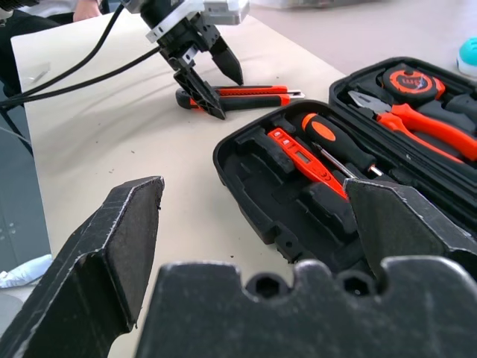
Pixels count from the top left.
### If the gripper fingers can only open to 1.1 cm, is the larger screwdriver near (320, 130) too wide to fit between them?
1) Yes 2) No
1

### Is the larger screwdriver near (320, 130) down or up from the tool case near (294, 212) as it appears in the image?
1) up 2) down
1

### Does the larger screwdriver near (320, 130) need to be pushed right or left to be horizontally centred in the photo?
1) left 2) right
1

